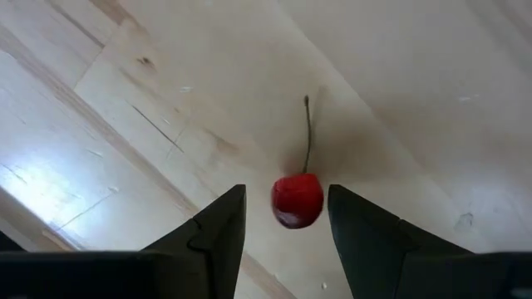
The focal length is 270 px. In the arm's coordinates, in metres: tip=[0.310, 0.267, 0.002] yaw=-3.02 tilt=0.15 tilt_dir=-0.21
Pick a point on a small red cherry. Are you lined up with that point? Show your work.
Small red cherry: pixel (296, 190)
Going straight down, the gripper lands at: (292, 198)
Offset right in the picture ≈ 0.002 m
Offset up in the picture ≈ 0.005 m
Picture right, in the arm's axes = (cos(yaw), sin(yaw)) = (cos(-3.02), sin(-3.02)) = (-0.993, -0.121)
Picture up, in the arm's axes = (-sin(yaw), cos(yaw)) = (0.121, -0.993)
Move = offset right * picture right + offset up * picture up = 0.002 * (-0.993, -0.121) + 0.005 * (0.121, -0.993) = (-0.001, -0.005) m
Target = tip + move = (0.310, 0.267) + (-0.001, -0.005) = (0.309, 0.262) m
Distance to move = sqrt((-0.001)^2 + (-0.005)^2) = 0.005 m
Lined up (within 0.02 m)? 0.005 < 0.02, so yes
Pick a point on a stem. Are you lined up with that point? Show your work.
Stem: pixel (309, 129)
Going straight down, the gripper lands at: (292, 198)
Offset right in the picture ≈ 0.006 m
Offset up in the picture ≈ 0.025 m
Picture right, in the arm's axes = (cos(yaw), sin(yaw)) = (cos(-3.02), sin(-3.02)) = (-0.993, -0.121)
Picture up, in the arm's axes = (-sin(yaw), cos(yaw)) = (0.121, -0.993)
Move = offset right * picture right + offset up * picture up = 0.006 * (-0.993, -0.121) + 0.025 * (0.121, -0.993) = (-0.003, -0.026) m
Target = tip + move = (0.310, 0.267) + (-0.003, -0.026) = (0.307, 0.241) m
Distance to move = sqrt((-0.003)^2 + (-0.026)^2) = 0.026 m
Lined up (within 0.02 m)? 0.026 >= 0.02, so no
